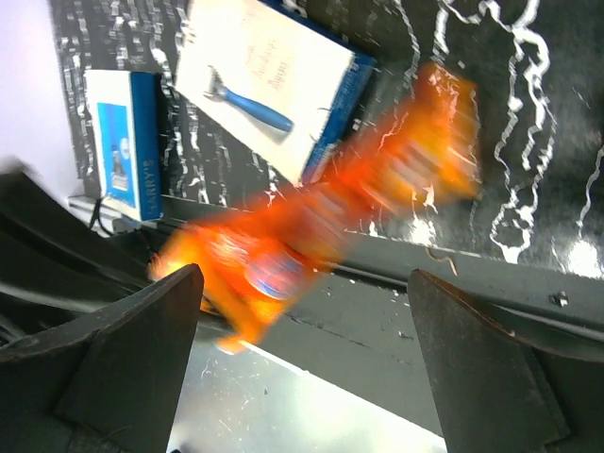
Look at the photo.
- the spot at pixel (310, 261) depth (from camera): 17.4 cm.
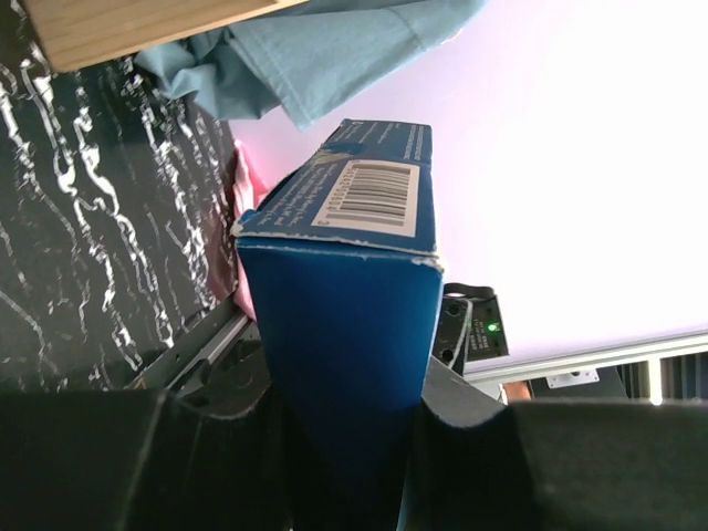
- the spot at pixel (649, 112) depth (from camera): 72.6 cm.
